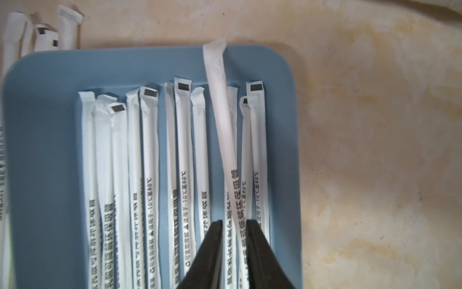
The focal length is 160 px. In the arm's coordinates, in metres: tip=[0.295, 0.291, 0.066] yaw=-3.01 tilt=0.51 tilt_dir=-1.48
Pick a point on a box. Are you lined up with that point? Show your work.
Box: at (44, 149)
Going straight down, the gripper lands at: (232, 223)
Gap right in the image ≈ -0.140 m
Gap up in the image ≈ 0.047 m
Image right, in the arm's axes = (cos(yaw), sin(yaw)) = (cos(-3.01), sin(-3.01)) = (-0.991, -0.131)
Image up, in the arm's axes = (-sin(yaw), cos(yaw)) = (0.131, -0.991)
Move = gap right · image right + gap up · image up = -0.140 · (-0.991, -0.131) + 0.047 · (0.131, -0.991) = (0.145, -0.028) m
Goal = tip + move = (0.295, 0.291) + (0.145, -0.028) = (0.440, 0.263) m
Length of the move = √(0.145² + (-0.028)²) = 0.148 m
Lined up (within 0.02 m)? 0.148 ≥ 0.02, so no
